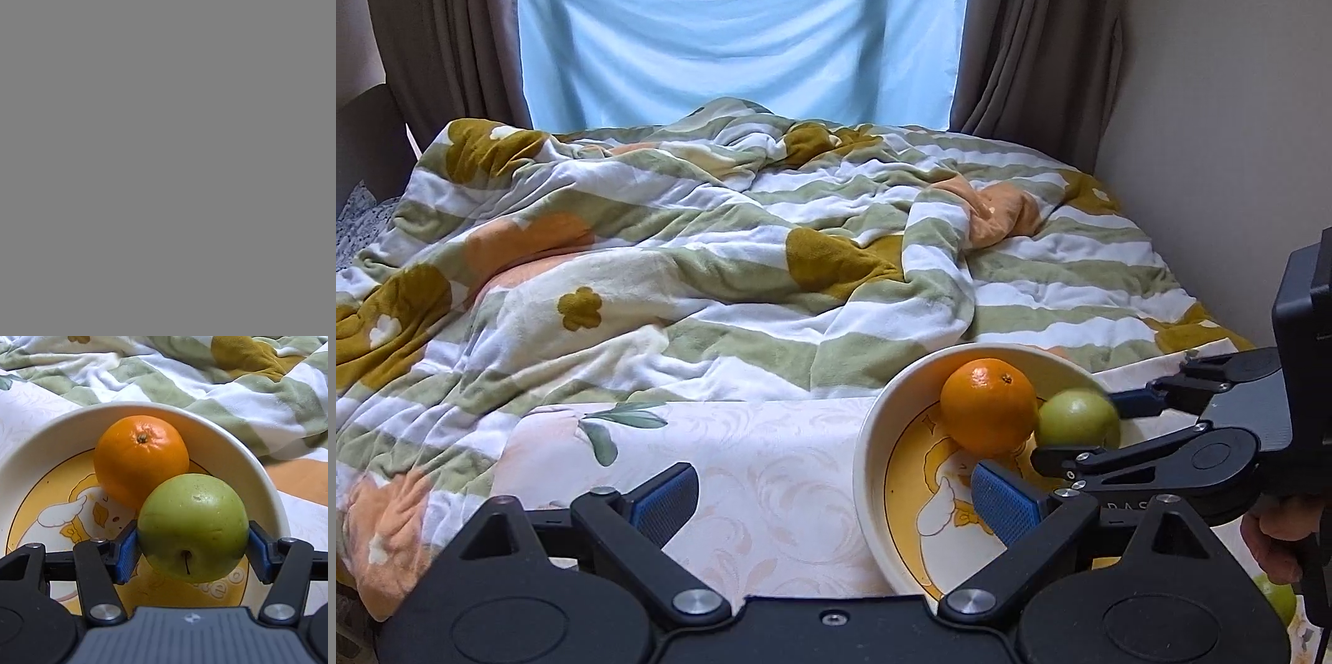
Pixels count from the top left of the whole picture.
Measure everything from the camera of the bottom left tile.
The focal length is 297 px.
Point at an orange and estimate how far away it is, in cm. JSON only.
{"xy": [142, 459], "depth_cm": 16.1}
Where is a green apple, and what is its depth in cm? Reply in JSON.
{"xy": [193, 526], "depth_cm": 11.0}
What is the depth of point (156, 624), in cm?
5.3
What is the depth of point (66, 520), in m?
0.18
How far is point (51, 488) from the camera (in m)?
0.20
